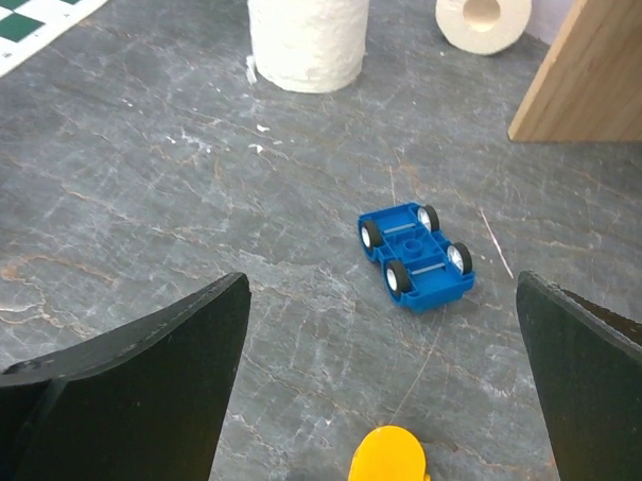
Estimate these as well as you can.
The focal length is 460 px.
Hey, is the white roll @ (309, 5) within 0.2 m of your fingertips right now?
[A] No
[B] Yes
A
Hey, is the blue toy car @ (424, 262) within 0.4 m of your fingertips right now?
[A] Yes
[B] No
A
